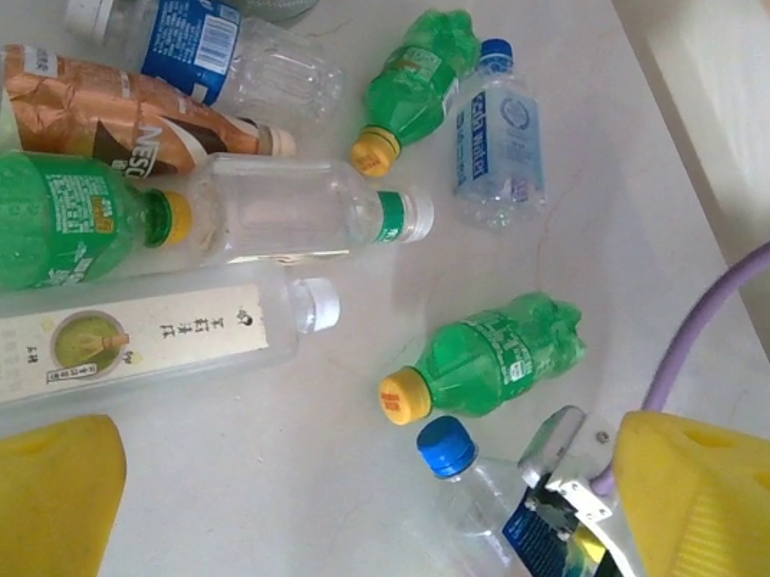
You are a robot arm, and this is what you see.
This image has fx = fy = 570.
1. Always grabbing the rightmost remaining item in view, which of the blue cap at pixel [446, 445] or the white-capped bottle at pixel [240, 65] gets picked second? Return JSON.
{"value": "the white-capped bottle"}
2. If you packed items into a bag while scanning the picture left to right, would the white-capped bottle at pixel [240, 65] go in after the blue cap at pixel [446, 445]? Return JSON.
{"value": "no"}
